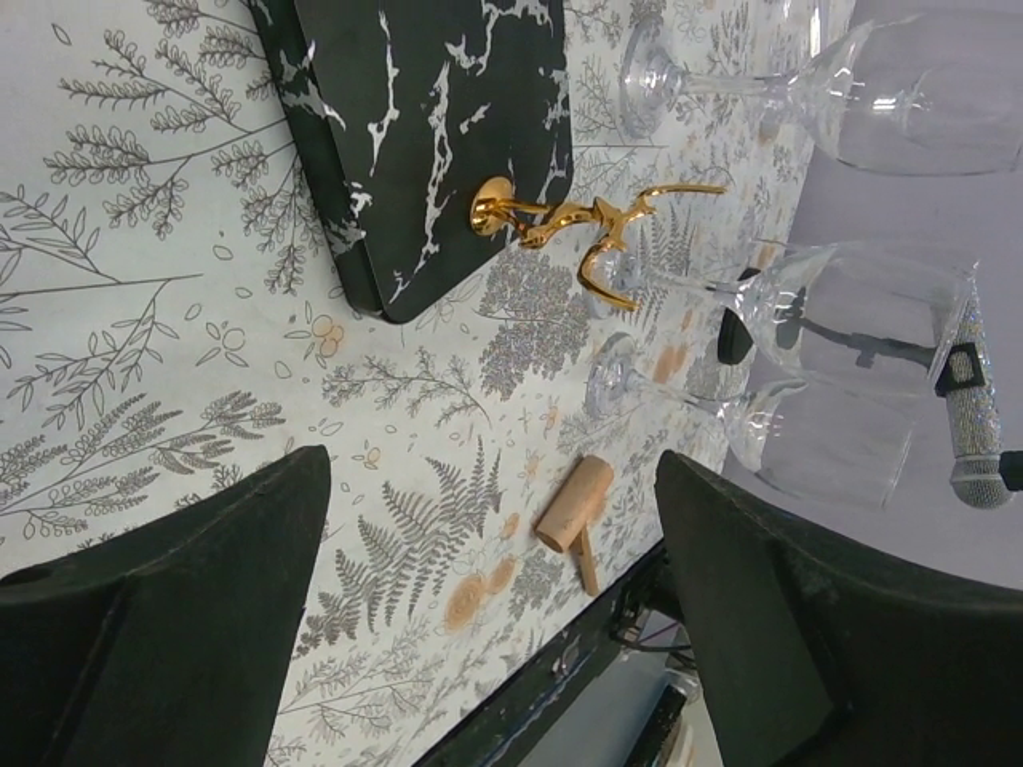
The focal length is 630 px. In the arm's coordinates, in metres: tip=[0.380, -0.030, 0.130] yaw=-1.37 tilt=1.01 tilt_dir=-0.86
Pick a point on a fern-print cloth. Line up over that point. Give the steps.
Fern-print cloth: pixel (183, 339)
Spot straight below the gripper: (222, 356)
Error right in the picture ~ -0.012 m
Error up in the picture ~ 0.010 m
Picture right, in the arm's axes = (cos(yaw), sin(yaw)) = (cos(-1.37), sin(-1.37)) = (0.199, -0.980)
Picture up, in the arm's axes = (-sin(yaw), cos(yaw)) = (0.980, 0.199)
Move = error right * picture right + error up * picture up = -0.012 * (0.199, -0.980) + 0.010 * (0.980, 0.199) = (0.007, 0.014) m
Goal = tip + move = (0.380, -0.030) + (0.007, 0.014) = (0.387, -0.016) m
Distance to move = sqrt(0.007**2 + 0.014**2) = 0.016 m
Lined up to begin with (within 0.02 m)? 0.016 < 0.02, so yes
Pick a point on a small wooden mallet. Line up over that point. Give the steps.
Small wooden mallet: pixel (577, 502)
Spot straight below the gripper: (222, 356)
Error right in the picture ~ 0.231 m
Error up in the picture ~ -0.189 m
Picture right, in the arm's axes = (cos(yaw), sin(yaw)) = (cos(-1.37), sin(-1.37)) = (0.199, -0.980)
Picture up, in the arm's axes = (-sin(yaw), cos(yaw)) = (0.980, 0.199)
Move = error right * picture right + error up * picture up = 0.231 * (0.199, -0.980) + (-0.189) * (0.980, 0.199) = (-0.139, -0.264) m
Goal = tip + move = (0.380, -0.030) + (-0.139, -0.264) = (0.241, -0.294) m
Distance to move = sqrt((-0.139)**2 + (-0.264)**2) = 0.298 m
Lined up to begin with (within 0.02 m)? 0.298 >= 0.02, so no
